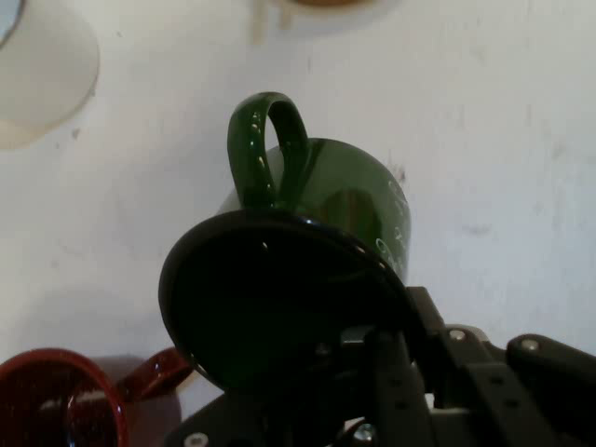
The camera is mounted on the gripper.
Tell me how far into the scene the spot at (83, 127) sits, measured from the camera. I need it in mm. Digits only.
439
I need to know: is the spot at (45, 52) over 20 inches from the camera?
no
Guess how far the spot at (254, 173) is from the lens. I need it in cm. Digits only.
16.1
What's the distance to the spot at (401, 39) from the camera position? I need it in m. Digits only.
0.403
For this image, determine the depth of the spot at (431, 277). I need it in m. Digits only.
0.362
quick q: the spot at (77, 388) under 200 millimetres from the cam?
no
